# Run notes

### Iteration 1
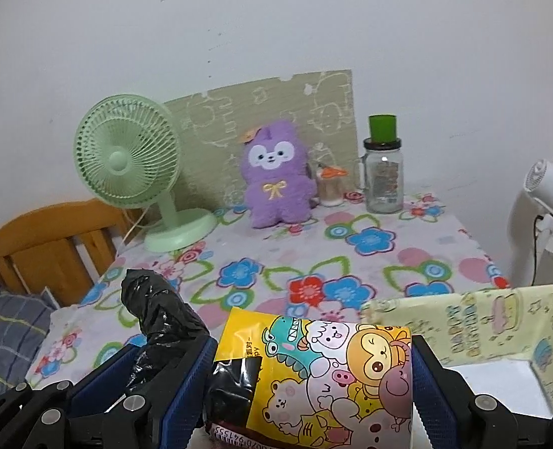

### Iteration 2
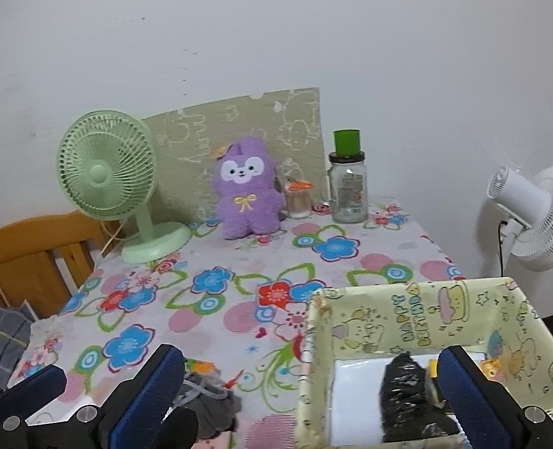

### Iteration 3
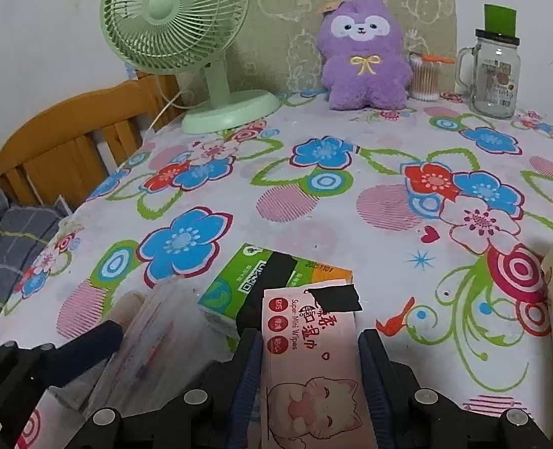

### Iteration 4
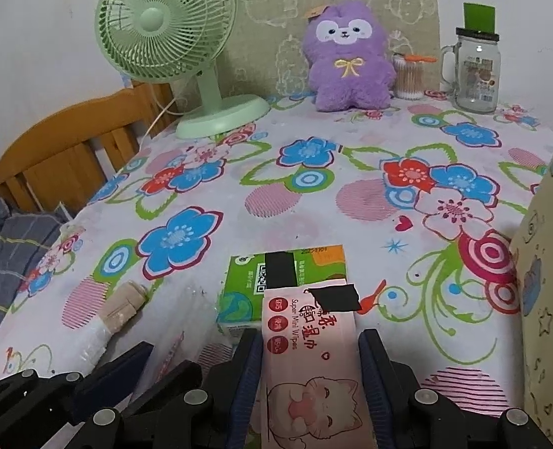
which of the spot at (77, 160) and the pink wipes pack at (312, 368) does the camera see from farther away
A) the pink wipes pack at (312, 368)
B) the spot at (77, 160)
B
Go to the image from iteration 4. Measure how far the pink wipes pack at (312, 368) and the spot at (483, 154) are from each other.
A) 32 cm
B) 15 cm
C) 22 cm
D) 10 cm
A
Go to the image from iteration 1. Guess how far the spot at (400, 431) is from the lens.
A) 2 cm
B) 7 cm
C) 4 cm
B
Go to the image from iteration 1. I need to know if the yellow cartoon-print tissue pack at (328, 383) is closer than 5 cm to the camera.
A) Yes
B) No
B
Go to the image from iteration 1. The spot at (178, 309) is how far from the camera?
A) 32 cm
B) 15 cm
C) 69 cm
B
